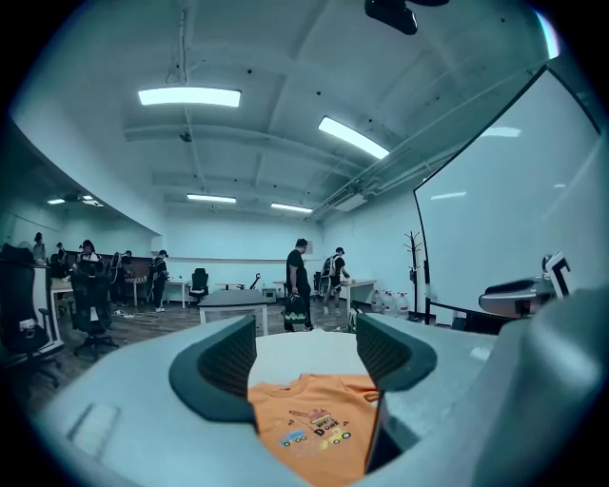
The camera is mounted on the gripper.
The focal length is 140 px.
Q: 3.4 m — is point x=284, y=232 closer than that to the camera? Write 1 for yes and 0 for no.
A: 0
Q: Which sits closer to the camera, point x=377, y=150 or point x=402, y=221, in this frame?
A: Point x=377, y=150.
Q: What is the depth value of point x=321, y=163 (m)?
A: 2.8 m.
